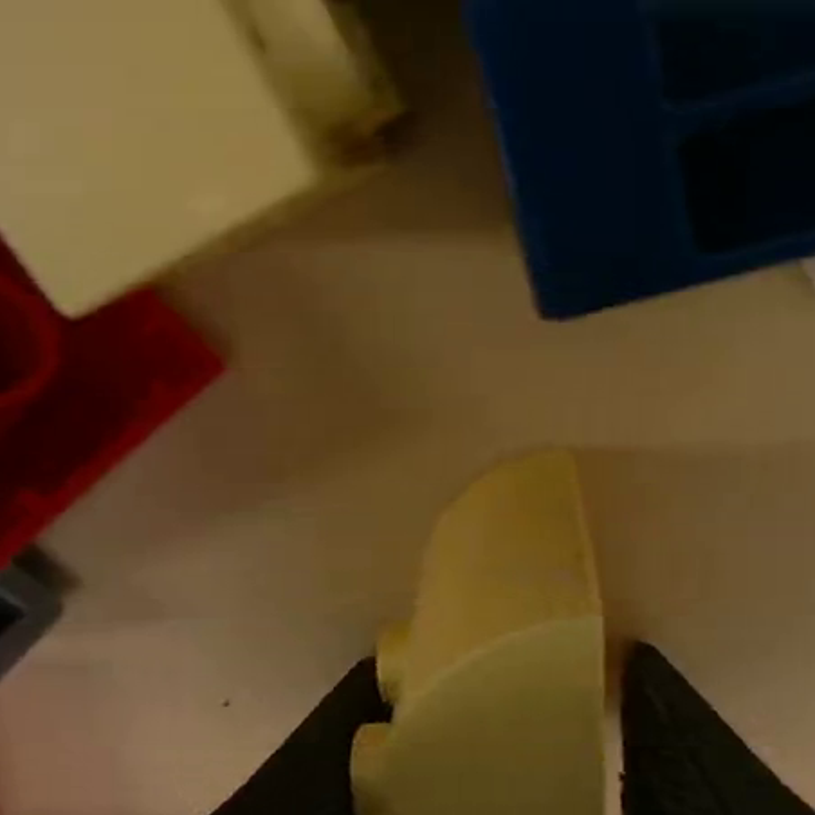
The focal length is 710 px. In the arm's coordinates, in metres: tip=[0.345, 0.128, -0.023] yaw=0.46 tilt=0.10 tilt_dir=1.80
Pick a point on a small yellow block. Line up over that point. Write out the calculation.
Small yellow block: at (505, 732)
Spot straight below the gripper: (505, 687)
Gap right in the image ≈ -0.001 m
Gap up in the image ≈ 0.017 m (measured in the arm's xy plane; from this camera angle, the point appears below the landing spot)
Image right, in the arm's axes = (cos(yaw), sin(yaw)) = (cos(0.46), sin(0.46)) = (0.896, 0.444)
Image up, in the arm's axes = (-sin(yaw), cos(yaw)) = (-0.444, 0.896)
Move = gap right * image right + gap up * image up = -0.001 * (0.896, 0.444) + 0.017 * (-0.444, 0.896) = (-0.008, 0.015) m
Target = tip + move = (0.345, 0.128) + (-0.008, 0.015) = (0.337, 0.143) m
Length of the move = sqrt((-0.008)^2 + 0.015^2) = 0.017 m
Lined up to begin with (within 0.02 m)? 0.017 < 0.02, so yes
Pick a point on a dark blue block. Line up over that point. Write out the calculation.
Dark blue block: at (604, 173)
Spot straight below the gripper: (505, 687)
Gap right in the image ≈ 0.004 m
Gap up in the image ≈ 0.065 m
Image right, in the arm's axes = (cos(yaw), sin(yaw)) = (cos(0.46), sin(0.46)) = (0.896, 0.444)
Image up, in the arm's axes = (-sin(yaw), cos(yaw)) = (-0.444, 0.896)
Move = gap right * image right + gap up * image up = 0.004 * (0.896, 0.444) + 0.065 * (-0.444, 0.896) = (-0.025, 0.060) m
Target = tip + move = (0.345, 0.128) + (-0.025, 0.060) = (0.320, 0.188) m
Length of the move = sqrt((-0.025)^2 + 0.060^2) = 0.065 m
Lined up to begin with (within 0.02 m)? 0.065 >= 0.02, so no
